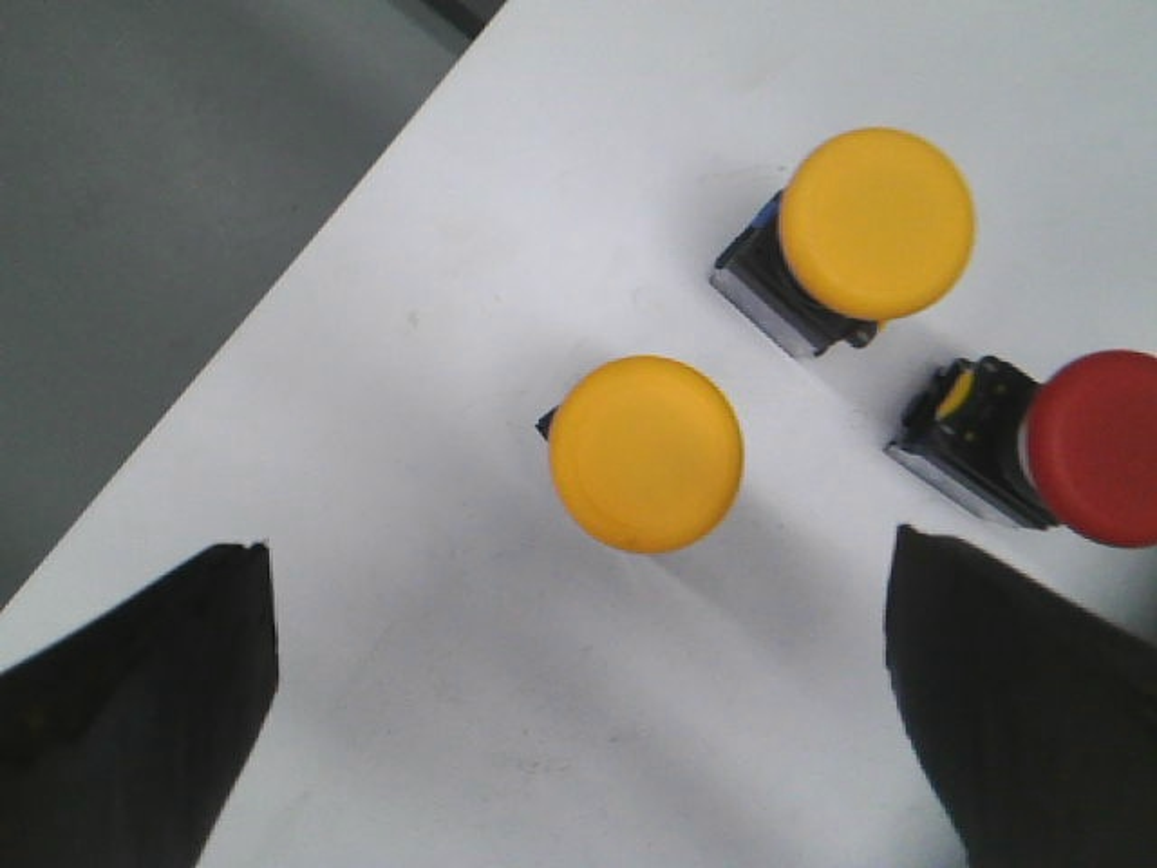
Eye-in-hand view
> Width of the yellow button at (644, 434) greater than 60 millimeters?
No
> Between the red button at (1091, 434) and the yellow button at (644, 434), what's the distance? A rough figure will do.
Roughly 87 millimeters
> Range to the red button at (1091, 434)? A rough figure will do.
Roughly 173 millimeters
